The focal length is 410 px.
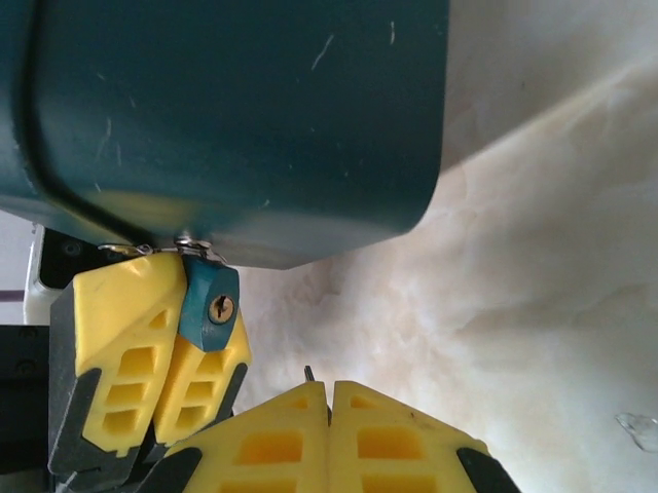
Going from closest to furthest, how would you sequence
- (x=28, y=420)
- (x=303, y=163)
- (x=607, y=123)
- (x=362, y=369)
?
(x=303, y=163)
(x=607, y=123)
(x=28, y=420)
(x=362, y=369)

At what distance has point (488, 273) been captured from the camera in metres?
0.12

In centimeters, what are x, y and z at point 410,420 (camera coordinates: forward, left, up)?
(7.2, -1.5, -3.0)

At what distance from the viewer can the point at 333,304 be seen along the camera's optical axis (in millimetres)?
210

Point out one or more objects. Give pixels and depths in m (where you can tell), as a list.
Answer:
- key [306,373]
- padlock [211,305]: 0.114 m

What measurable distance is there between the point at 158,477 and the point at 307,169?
0.05 m

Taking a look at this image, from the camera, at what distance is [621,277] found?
0.09 metres

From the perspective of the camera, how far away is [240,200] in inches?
2.56

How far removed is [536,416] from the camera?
0.347 ft

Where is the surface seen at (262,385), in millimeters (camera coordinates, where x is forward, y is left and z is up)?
(324, 53, -108)

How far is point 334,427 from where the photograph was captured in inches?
2.74

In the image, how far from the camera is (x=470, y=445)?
6.3 cm

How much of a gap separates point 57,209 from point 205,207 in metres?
0.02

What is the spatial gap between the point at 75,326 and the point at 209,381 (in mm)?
46

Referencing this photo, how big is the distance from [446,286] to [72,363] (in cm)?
11.6

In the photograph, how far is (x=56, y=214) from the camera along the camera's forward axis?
70 millimetres

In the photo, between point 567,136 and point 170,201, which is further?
point 567,136

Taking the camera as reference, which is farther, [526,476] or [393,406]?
[526,476]
